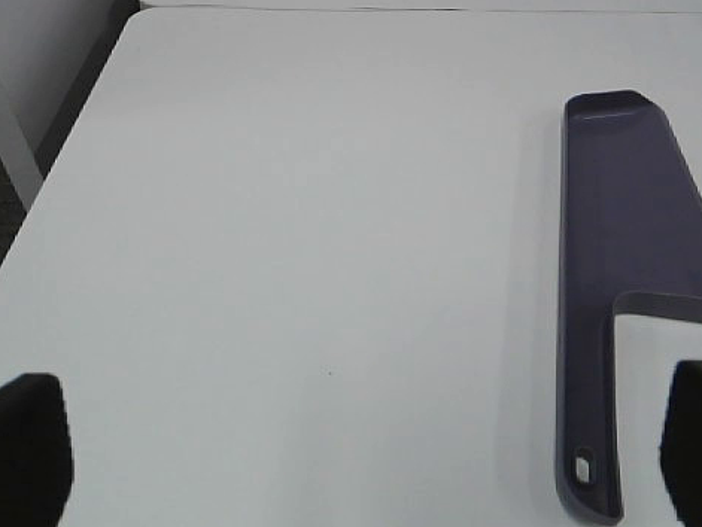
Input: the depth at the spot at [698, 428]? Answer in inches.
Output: I'd say 4.4 in.
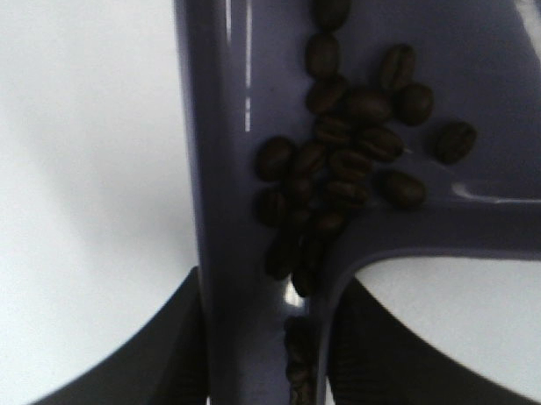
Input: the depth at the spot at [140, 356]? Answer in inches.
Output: I'd say 3.0 in.
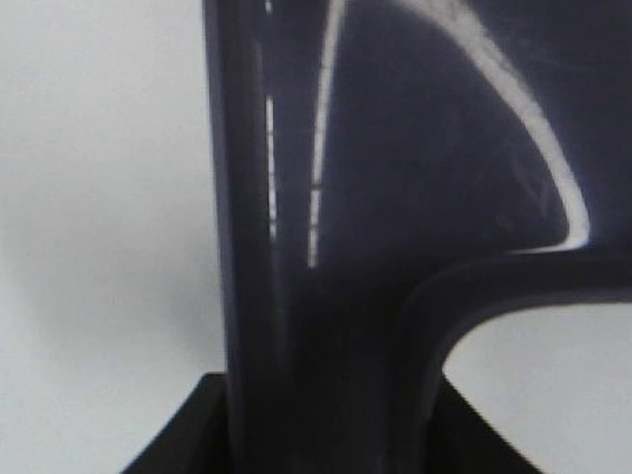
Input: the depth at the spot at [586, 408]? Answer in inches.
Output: I'd say 6.9 in.
